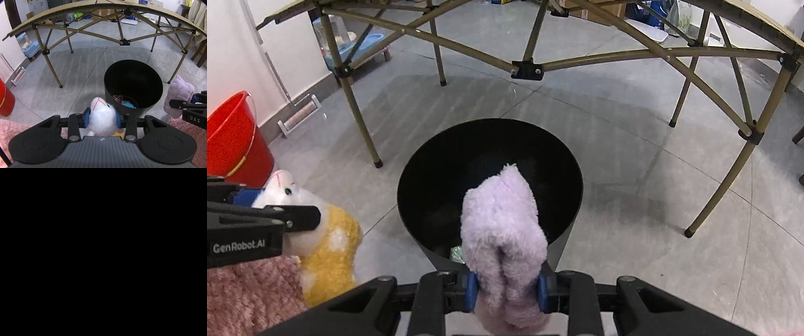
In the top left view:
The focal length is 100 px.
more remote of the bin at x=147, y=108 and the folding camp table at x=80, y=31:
The folding camp table
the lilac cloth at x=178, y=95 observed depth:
15 cm
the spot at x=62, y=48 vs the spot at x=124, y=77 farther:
The spot at x=62, y=48
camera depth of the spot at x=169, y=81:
62 cm
